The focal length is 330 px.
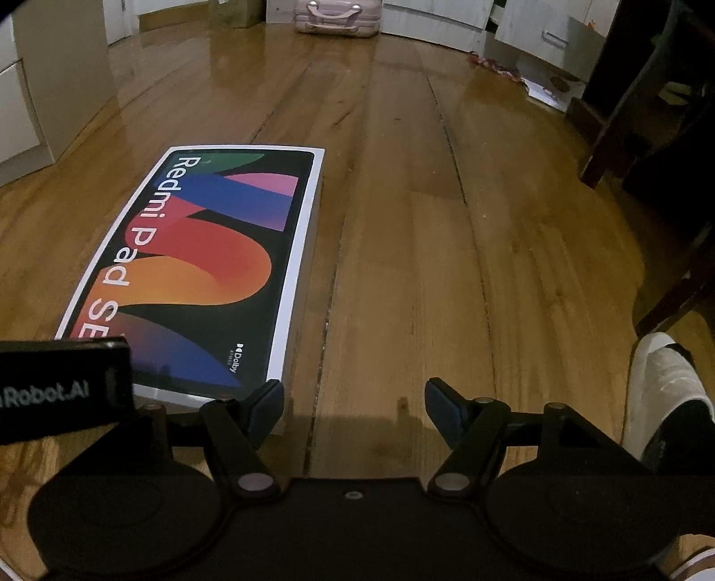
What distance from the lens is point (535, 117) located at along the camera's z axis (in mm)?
593

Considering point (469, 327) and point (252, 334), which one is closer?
point (252, 334)

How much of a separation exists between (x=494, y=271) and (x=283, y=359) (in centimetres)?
21.4

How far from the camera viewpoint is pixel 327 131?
1.279ft

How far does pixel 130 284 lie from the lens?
0.600 ft

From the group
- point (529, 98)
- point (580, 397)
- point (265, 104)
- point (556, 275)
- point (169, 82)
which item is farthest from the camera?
point (529, 98)

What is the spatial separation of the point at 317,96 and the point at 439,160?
0.240m

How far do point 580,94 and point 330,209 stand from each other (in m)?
1.161

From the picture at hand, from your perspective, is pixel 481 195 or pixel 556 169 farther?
pixel 556 169

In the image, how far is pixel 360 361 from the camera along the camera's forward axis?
224mm

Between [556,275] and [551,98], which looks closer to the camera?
[556,275]

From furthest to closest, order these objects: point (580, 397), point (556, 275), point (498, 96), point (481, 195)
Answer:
point (498, 96) > point (481, 195) > point (556, 275) > point (580, 397)

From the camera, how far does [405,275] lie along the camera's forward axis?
270 millimetres

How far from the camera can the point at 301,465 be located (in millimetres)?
182

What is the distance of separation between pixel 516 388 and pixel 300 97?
50.3cm

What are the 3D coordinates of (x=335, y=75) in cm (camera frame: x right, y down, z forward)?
(-3.2, -46.3, 53.2)

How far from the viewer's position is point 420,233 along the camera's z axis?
0.986 feet

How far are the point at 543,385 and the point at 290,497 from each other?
0.787 feet

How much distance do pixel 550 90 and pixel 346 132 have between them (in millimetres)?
972

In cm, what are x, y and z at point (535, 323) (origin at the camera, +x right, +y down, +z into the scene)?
(16.1, 1.0, 26.1)

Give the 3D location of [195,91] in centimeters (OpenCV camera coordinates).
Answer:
(-28.2, -40.0, 45.6)

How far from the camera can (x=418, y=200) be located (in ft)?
1.076

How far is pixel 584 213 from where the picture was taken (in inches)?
15.15
